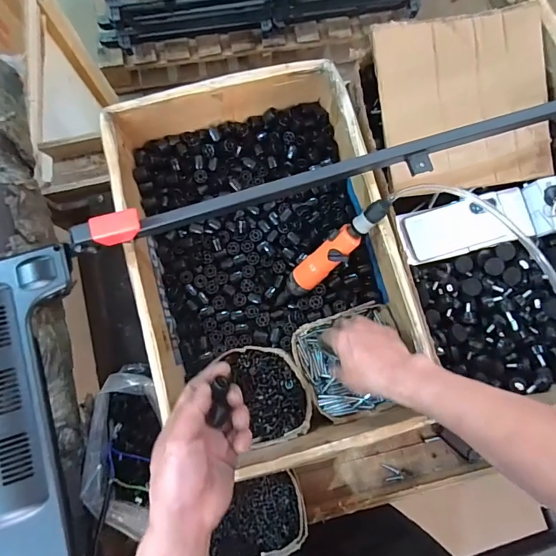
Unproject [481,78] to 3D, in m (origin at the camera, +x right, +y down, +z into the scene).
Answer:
(0.315, -0.309, 0.634)

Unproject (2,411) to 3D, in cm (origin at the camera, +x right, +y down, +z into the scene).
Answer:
(-30.2, 14.6, 46.7)

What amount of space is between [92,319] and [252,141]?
43.0 cm

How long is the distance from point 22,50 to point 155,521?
834 millimetres

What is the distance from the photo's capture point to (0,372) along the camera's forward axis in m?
0.471

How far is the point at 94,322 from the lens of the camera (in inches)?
30.03

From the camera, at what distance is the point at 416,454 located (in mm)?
721

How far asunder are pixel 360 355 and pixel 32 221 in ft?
1.532

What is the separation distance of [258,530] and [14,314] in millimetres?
453

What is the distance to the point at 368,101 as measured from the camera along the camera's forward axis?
0.657 m

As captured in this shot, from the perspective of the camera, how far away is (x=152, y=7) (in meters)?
1.185

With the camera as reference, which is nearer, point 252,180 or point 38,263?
point 38,263

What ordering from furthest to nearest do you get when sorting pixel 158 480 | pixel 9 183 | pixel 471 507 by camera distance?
pixel 471 507 → pixel 9 183 → pixel 158 480

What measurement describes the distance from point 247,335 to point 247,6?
1.064 meters

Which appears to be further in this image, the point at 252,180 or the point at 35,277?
the point at 252,180

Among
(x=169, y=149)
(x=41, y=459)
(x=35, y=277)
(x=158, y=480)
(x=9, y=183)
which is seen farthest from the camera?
(x=169, y=149)

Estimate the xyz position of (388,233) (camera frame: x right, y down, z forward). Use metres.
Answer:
(0.147, -0.059, 0.552)

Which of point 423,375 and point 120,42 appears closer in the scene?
point 423,375

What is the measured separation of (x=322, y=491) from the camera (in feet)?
2.356

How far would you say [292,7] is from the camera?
4.340 feet

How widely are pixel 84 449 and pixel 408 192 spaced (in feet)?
1.744

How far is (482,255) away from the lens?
0.649 metres

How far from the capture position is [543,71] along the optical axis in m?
0.615
